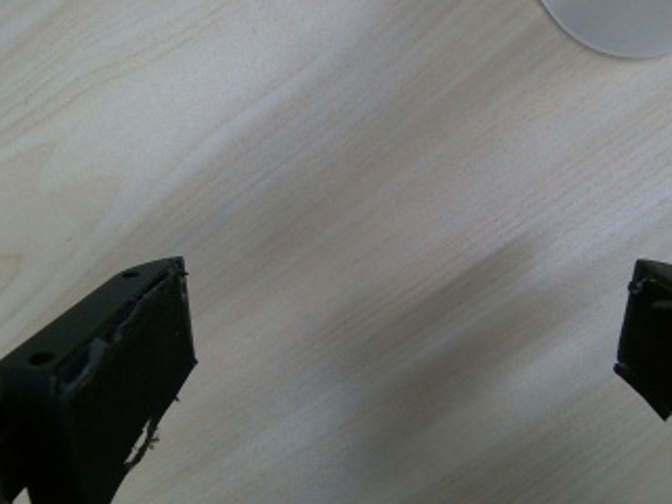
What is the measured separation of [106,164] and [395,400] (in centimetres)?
11.3

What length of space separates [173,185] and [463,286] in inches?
3.61

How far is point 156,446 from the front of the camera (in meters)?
0.146

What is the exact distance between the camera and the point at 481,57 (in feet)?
0.418

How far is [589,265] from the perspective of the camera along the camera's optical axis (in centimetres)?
12.6

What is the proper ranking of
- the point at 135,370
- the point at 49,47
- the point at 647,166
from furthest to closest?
1. the point at 49,47
2. the point at 647,166
3. the point at 135,370

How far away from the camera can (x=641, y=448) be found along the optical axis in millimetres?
127

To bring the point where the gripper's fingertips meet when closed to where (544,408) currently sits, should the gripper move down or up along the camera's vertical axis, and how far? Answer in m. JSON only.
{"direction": "down", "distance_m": 0.038}

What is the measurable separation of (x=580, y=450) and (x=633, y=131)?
0.306 feet

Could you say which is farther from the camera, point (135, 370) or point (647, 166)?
point (647, 166)

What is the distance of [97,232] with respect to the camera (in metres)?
0.145

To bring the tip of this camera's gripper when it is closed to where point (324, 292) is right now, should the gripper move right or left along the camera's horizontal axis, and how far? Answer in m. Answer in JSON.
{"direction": "left", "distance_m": 0.020}

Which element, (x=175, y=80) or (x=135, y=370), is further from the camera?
(x=175, y=80)

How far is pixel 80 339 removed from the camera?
0.065m

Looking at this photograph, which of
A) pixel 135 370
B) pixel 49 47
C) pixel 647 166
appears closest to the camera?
pixel 135 370

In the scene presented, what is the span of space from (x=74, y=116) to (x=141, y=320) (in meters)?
0.099

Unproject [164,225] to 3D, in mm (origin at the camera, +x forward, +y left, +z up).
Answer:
(142, 52, 8)

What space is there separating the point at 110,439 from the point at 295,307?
73mm

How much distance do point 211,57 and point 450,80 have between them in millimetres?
71

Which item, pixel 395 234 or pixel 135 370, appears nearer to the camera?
pixel 135 370

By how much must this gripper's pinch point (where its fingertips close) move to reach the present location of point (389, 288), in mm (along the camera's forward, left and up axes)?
(21, 1, -3)

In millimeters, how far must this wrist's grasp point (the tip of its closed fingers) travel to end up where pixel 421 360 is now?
33

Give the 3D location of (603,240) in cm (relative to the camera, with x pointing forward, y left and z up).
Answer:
(12.5, -7.6, 0.3)

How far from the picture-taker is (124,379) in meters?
0.071

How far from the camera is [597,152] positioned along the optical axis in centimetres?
12.4

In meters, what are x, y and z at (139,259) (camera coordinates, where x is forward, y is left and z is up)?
(0.143, 0.060, -0.002)

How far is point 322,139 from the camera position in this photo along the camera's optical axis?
0.134m
